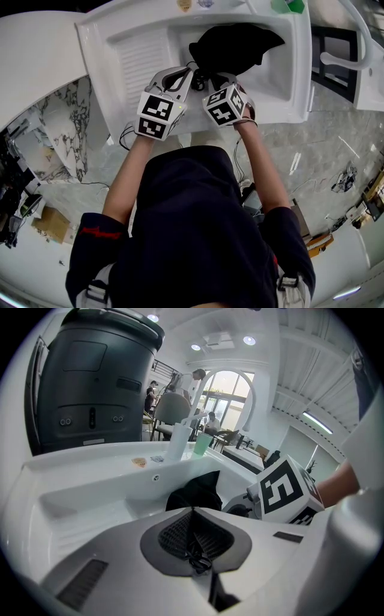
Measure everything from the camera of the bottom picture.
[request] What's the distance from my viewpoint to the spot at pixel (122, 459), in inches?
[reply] 8.0 inches
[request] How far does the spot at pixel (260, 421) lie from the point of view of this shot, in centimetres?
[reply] 330.5 centimetres
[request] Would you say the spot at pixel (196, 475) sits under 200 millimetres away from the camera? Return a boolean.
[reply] False
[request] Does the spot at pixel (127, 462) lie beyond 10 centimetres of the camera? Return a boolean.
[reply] True
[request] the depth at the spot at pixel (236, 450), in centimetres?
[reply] 92.0 centimetres
